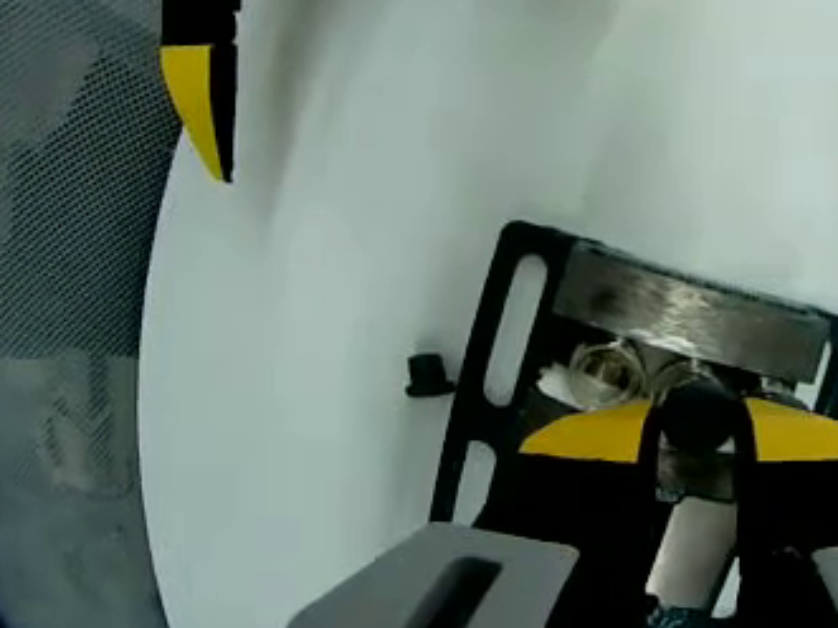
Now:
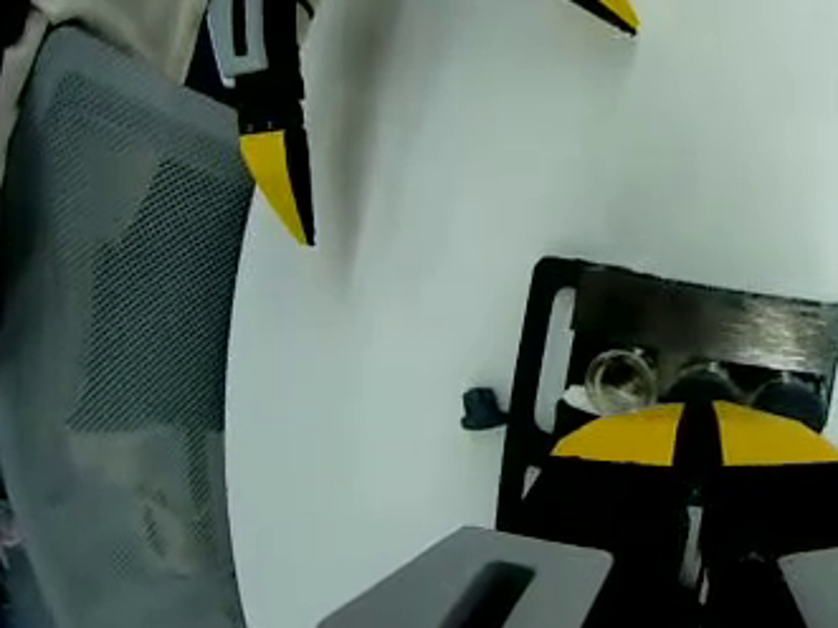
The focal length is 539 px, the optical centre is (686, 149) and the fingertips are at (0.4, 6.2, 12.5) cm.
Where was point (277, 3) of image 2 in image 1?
out of view
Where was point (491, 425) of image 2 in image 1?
[435, 393]
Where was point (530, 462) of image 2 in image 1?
[475, 435]
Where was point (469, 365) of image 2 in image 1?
[415, 328]
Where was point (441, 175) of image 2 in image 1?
[393, 116]
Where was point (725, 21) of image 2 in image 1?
out of view
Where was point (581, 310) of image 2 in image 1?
[552, 285]
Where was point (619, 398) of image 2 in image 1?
[593, 388]
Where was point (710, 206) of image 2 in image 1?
[687, 187]
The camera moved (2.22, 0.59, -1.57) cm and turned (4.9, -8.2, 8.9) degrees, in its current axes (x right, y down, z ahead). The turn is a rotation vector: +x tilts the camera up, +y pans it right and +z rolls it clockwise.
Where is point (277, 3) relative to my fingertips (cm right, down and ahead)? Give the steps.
In image 1: out of view, so can't triangulate
Estimated depth ≈ 15.1 cm
Right of the camera ≈ -15.1 cm
Down from the camera ≈ -5.4 cm
Offset = (right, down, depth) − fingertips = (-15.1, -5.4, 15.1) − (0.4, 6.2, 12.5) = (-15.5, -11.6, 2.6) cm
Is that point where the fingertips would close? no
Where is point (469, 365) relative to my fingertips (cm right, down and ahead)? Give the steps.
In image 1: (415, 328)
Lens distortion: too large to triangulate
Estimated depth ≈ 19.1 cm
Right of the camera ≈ -8.7 cm
Down from the camera ≈ 8.7 cm
Offset = (right, down, depth) − fingertips = (-8.7, 8.7, 19.1) − (0.4, 6.2, 12.5) = (-9.1, 2.5, 6.6) cm
Is that point where the fingertips would close? no
